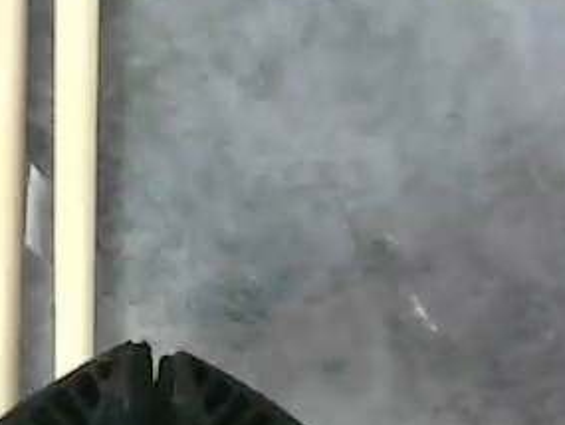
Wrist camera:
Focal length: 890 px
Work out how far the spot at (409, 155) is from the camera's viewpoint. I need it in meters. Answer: 0.132 m
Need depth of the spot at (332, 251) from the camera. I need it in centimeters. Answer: 13.6 cm
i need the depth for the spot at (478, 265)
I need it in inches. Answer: 5.5 in
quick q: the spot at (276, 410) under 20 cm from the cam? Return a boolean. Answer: true
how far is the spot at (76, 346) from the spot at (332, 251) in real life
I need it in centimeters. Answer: 4.1 cm
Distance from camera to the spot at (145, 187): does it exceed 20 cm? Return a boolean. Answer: false
